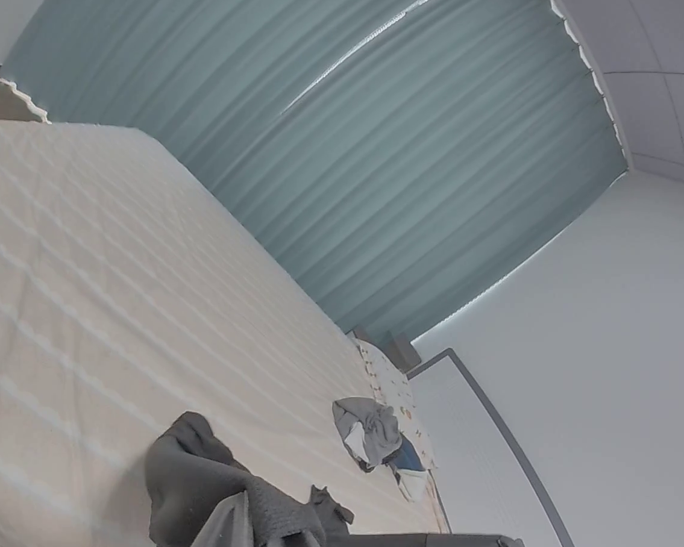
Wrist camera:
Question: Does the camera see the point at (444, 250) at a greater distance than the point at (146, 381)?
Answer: yes

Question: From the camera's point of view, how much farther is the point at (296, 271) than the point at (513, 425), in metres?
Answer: About 0.60 m.

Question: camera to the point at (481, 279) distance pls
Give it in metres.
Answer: I'd say 2.19 m.

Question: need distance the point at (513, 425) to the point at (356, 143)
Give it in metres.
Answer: Close to 1.62 m.

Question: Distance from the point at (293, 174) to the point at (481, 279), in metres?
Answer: Just about 1.42 m.

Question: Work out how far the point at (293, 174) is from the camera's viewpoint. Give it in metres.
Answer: The point at (293, 174) sits about 1.74 m away.

